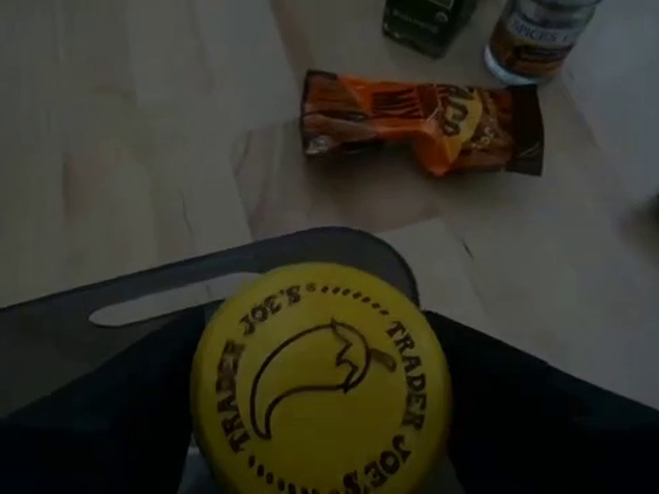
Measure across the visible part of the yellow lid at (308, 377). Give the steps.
Physical size ≈ 4.4 cm
Endpoints: (192, 377), (449, 377)
Size in the image = 449 - 192 = 257 px
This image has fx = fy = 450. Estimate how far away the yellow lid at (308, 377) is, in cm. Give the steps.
Depth = focal length × physical size / size in the image = 450 × 4.4 / 257 = 7.7 cm
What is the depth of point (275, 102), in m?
0.253
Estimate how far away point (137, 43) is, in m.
0.282
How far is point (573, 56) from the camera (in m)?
0.251
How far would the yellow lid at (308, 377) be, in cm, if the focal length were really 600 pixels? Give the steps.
Depth = focal length × physical size / size in the image = 600 × 4.4 / 257 = 10.3 cm
